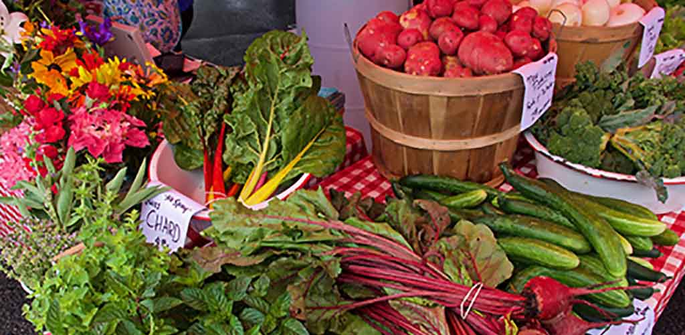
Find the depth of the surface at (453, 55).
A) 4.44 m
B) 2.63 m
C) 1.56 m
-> C) 1.56 m
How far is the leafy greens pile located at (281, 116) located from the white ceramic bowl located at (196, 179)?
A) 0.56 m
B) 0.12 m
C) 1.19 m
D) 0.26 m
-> D) 0.26 m
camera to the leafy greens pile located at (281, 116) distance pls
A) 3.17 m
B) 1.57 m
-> B) 1.57 m
